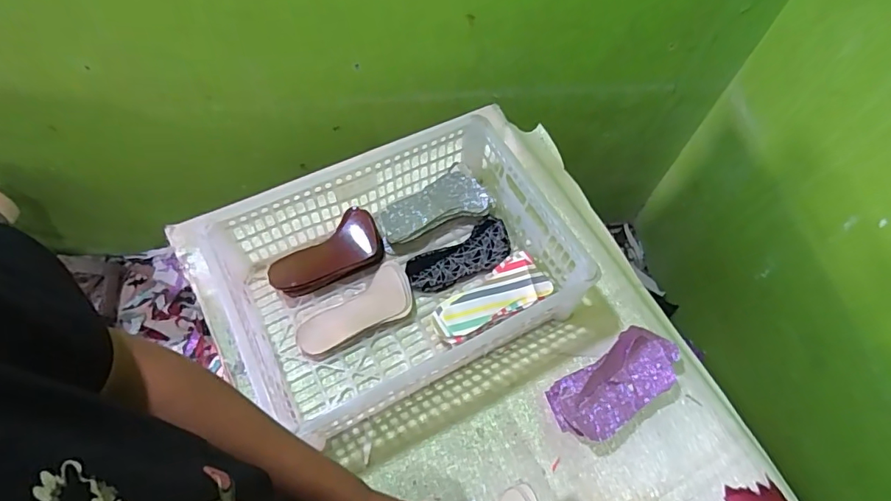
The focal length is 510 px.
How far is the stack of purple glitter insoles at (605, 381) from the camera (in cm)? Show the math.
Edge pixels: (559, 427), (673, 342)
True size ≈ 19.7 cm
Size in the image = sqrt((673 - 559)^2 + (427 - 342)^2) = 142 px
Distance from the camera = focal length * true size / size in the image = 510 * 19.7 / 142 = 70.8 cm
